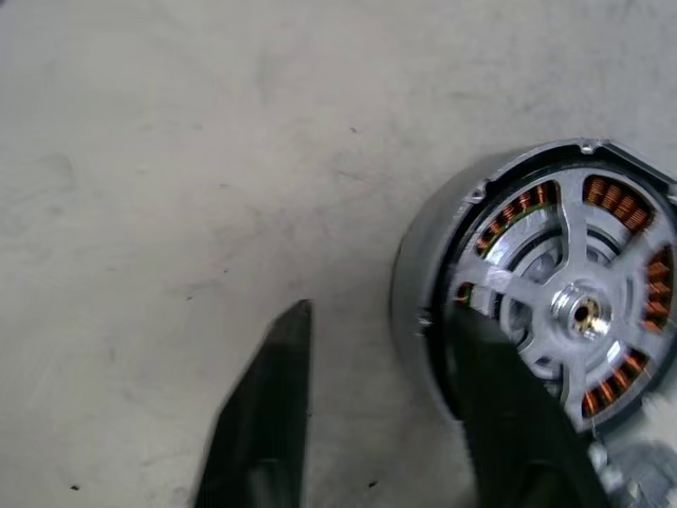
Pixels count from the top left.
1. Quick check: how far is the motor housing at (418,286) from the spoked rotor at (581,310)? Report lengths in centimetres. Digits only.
5.2
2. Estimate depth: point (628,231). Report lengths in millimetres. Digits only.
125
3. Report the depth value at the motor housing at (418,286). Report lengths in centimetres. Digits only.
11.1
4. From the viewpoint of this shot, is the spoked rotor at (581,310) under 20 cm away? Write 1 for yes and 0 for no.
1
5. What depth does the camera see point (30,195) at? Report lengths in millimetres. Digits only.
101
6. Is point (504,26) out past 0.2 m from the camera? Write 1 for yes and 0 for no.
0
